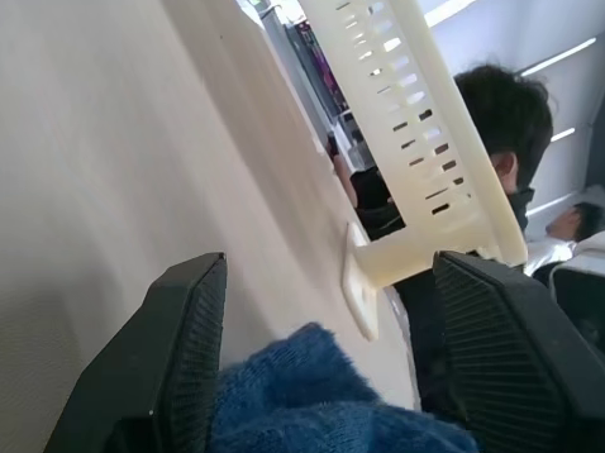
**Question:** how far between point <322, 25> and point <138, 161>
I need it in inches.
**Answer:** ~5.7 in.

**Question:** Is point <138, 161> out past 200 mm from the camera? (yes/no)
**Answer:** No.

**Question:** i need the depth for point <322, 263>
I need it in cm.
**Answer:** ~30.4 cm.

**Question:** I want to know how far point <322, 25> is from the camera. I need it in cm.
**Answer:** ~24.4 cm.

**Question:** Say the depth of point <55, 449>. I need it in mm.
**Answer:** ~59 mm.

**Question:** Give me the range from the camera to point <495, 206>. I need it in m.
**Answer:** ~0.255 m.

